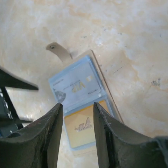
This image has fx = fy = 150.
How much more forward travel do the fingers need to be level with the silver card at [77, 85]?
About 8.5cm.

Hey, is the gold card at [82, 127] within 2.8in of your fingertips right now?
No.

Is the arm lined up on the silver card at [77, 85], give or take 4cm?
No.

